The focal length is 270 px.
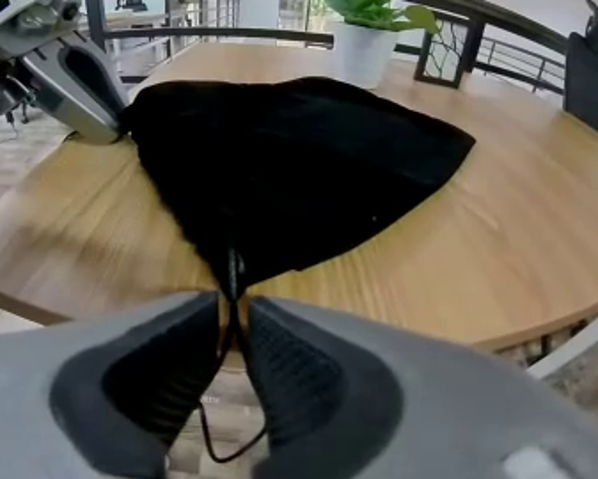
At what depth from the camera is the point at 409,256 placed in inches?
6.41

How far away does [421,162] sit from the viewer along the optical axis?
23.2 cm

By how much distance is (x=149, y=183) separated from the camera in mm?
165

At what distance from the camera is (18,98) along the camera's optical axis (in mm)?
123

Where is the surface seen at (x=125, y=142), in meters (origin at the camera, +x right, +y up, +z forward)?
(-0.153, 0.080, 0.193)

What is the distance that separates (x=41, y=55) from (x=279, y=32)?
0.832m

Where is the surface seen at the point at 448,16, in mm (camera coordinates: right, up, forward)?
(339, 418, 416)

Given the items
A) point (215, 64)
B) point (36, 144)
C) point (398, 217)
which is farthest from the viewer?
point (36, 144)

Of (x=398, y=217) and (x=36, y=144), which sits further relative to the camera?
(x=36, y=144)

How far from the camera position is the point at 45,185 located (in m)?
0.140

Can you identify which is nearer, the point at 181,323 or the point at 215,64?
the point at 181,323

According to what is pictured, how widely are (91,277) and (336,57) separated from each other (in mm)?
450

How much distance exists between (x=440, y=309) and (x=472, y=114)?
0.414m

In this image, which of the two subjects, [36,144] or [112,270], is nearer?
[112,270]

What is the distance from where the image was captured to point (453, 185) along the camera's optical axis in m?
0.226

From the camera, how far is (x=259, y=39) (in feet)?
2.403

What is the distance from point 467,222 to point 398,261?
0.080 m

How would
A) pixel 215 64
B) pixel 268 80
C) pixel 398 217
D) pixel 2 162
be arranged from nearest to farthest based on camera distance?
pixel 398 217
pixel 268 80
pixel 215 64
pixel 2 162

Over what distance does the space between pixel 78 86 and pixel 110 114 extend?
37 mm

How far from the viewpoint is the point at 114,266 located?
0.389ft

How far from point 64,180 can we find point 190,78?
28.4 cm

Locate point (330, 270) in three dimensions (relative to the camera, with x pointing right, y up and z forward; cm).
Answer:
(1.6, -1.6, 14.5)

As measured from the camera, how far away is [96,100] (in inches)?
6.24
